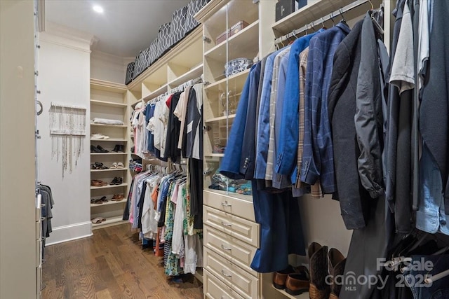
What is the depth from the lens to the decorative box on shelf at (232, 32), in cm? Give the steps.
Edge pixels: (215, 42), (247, 22)
Physical size across the line of sight ≈ 28.0 cm
Size in the image = √((247 - 215)² + (42 - 22)²) = 38 px
Focal length ≈ 210 px
Distance from the camera = focal length × physical size / size in the image = 210 × 28.0 / 38 = 154.7 cm
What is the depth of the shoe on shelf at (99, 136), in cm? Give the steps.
Edge pixels: (90, 137), (109, 137)
Physical size across the line of sight ≈ 30.8 cm
Size in the image = 109 - 90 = 19 px
Distance from the camera = focal length × physical size / size in the image = 210 × 30.8 / 19 = 340.4 cm
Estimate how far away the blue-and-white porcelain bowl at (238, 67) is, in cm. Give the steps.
Edge pixels: (223, 72), (252, 61)
Physical size across the line of sight ≈ 22.3 cm
Size in the image = √((252 - 223)² + (72 - 61)²) = 31 px
Distance from the camera = focal length × physical size / size in the image = 210 × 22.3 / 31 = 151.1 cm
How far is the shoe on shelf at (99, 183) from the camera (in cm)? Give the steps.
Edge pixels: (90, 183), (107, 183)
Physical size across the line of sight ≈ 27.9 cm
Size in the image = 107 - 90 = 17 px
Distance from the camera = focal length × physical size / size in the image = 210 × 27.9 / 17 = 344.6 cm
